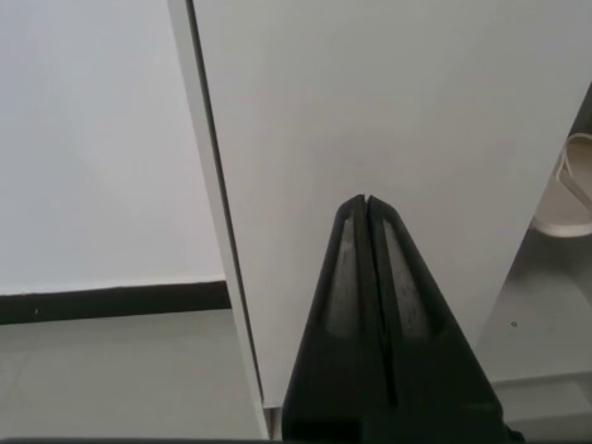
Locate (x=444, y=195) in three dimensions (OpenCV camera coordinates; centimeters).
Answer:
(13.1, -2.4, 35.3)

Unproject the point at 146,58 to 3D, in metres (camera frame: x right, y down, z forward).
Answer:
(-0.188, -0.207, 0.542)

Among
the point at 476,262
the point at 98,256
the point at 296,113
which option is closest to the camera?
the point at 296,113

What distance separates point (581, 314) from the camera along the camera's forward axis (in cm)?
62.5

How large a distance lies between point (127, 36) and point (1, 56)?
0.153 m

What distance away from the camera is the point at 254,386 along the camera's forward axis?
52.4 centimetres

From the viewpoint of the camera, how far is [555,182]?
493 millimetres

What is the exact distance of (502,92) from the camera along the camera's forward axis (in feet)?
0.949

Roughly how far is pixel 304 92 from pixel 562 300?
0.608 m

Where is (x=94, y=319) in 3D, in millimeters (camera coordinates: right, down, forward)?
(-391, 190, 834)

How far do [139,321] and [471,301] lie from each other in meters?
0.636

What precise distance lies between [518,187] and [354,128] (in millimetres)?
164

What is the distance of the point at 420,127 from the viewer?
307mm

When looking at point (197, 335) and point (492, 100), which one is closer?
point (492, 100)

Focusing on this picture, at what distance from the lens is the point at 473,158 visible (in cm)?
32.9

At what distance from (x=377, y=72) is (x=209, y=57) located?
4.33 inches

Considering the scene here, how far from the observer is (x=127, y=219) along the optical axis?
0.704 metres

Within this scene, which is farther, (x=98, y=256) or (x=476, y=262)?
(x=98, y=256)

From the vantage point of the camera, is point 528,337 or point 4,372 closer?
point 528,337

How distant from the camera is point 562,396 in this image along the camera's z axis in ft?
2.166

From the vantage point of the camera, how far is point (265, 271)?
393mm

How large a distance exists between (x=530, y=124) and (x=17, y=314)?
906 millimetres

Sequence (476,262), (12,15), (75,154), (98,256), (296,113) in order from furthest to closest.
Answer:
1. (98,256)
2. (75,154)
3. (12,15)
4. (476,262)
5. (296,113)
